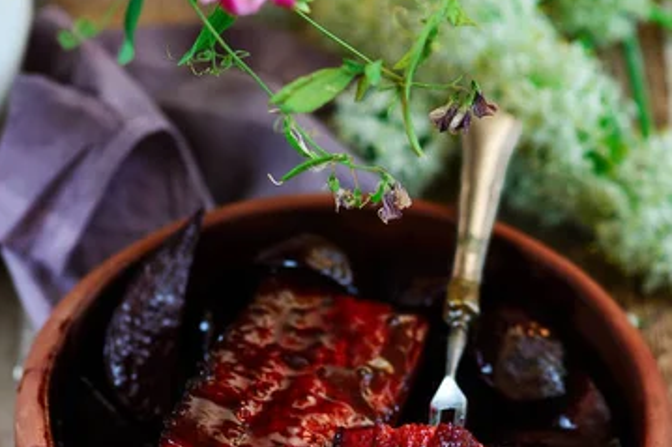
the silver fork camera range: 59.9 centimeters
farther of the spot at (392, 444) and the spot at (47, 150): the spot at (47, 150)
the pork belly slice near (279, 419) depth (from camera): 53.8 centimeters
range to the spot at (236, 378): 55.0 centimeters
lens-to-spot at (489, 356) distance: 58.2 centimeters
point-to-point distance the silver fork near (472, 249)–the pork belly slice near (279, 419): 10.2 centimeters
